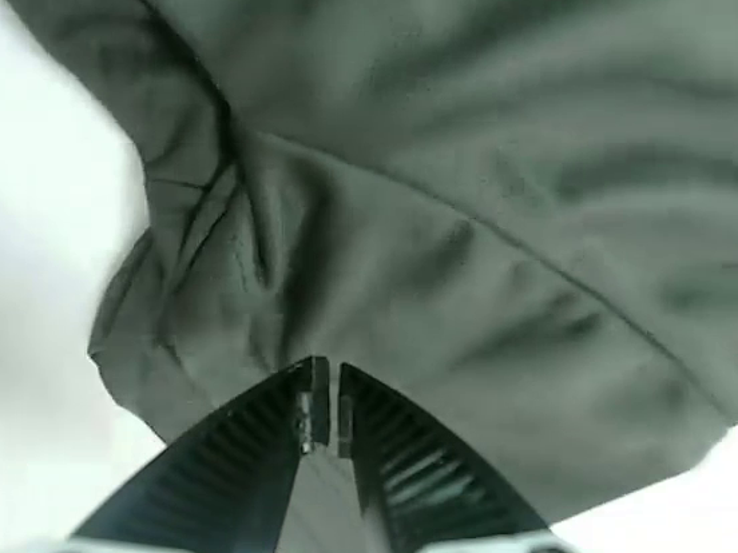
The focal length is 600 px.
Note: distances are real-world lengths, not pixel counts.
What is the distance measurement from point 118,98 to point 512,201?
0.285ft

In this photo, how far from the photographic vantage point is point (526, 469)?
0.155m

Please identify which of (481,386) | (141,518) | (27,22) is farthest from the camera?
(481,386)

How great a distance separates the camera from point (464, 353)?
0.144m

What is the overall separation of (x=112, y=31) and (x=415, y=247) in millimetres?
77

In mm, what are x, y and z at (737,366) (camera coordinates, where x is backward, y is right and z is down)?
(-154, 93, 23)

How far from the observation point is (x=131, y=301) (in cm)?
13.9

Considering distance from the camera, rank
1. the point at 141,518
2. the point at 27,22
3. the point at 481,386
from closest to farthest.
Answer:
the point at 141,518 < the point at 27,22 < the point at 481,386

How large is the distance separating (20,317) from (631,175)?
143 millimetres

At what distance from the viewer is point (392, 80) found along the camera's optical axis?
0.406 ft

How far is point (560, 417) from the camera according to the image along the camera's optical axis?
0.486ft

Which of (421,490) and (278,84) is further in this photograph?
(278,84)

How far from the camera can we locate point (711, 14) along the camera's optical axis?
0.420ft

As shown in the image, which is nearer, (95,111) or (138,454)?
(95,111)

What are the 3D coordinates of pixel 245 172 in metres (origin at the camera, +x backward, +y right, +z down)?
(-0.129, -0.026, -0.022)

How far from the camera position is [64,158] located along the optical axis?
129 millimetres

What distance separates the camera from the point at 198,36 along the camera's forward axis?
0.121 metres

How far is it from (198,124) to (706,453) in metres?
0.153

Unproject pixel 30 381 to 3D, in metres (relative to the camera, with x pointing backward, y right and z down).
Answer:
(-0.144, -0.081, 0.025)

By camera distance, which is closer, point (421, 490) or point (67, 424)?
point (421, 490)

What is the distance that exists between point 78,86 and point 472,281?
9.4cm

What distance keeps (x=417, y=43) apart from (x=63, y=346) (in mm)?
105

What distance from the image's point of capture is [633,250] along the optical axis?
14.2cm
